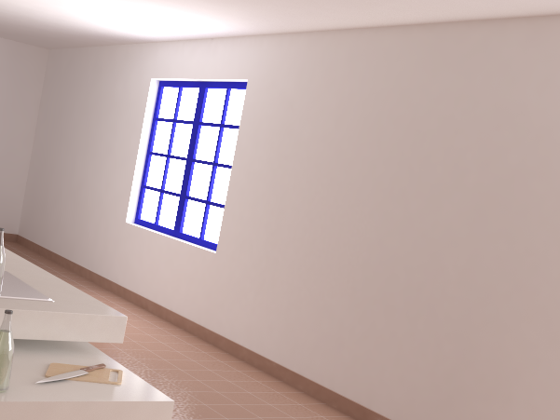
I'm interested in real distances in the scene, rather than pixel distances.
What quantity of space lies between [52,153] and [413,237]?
6.10m

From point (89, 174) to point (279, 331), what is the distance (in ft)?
12.7

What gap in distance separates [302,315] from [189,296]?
153cm

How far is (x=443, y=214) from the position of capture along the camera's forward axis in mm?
4845

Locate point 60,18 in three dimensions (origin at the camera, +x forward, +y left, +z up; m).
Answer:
(7.62, 2.04, 1.78)

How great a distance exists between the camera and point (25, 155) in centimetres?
1044

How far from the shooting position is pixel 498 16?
4654 mm

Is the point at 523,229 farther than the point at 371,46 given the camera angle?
No

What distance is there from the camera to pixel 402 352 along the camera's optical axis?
496 centimetres

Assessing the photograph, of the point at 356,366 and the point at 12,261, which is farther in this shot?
the point at 356,366

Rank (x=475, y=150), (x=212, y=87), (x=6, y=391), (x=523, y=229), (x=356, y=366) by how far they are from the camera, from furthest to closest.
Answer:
(x=212, y=87) → (x=356, y=366) → (x=475, y=150) → (x=523, y=229) → (x=6, y=391)

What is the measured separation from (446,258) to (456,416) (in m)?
0.89

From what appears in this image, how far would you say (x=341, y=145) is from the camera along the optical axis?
5652mm

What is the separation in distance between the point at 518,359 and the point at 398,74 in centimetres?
197

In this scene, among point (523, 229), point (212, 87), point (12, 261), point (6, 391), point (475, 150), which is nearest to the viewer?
point (6, 391)

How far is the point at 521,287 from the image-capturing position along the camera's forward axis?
4355 millimetres

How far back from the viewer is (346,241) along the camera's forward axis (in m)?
5.49

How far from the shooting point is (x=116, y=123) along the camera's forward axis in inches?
338

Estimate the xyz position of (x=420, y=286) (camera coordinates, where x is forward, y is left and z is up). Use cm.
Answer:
(491, -83, -45)

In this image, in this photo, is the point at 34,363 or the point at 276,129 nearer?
the point at 34,363

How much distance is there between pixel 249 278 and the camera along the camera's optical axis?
6.31 metres

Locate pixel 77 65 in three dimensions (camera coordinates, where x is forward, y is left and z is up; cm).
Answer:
(961, 237, 169)

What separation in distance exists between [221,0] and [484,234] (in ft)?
7.76
